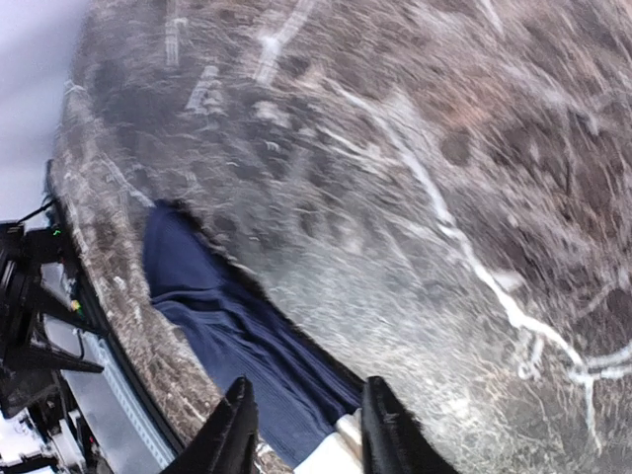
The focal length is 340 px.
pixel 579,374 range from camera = 4.1 inches
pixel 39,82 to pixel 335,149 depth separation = 10.6 inches
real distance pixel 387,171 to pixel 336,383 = 4.6 inches
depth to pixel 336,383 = 6.9 inches
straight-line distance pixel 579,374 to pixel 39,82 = 30.0 inches
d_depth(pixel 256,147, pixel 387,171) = 1.8 inches
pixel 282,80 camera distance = 7.0 inches
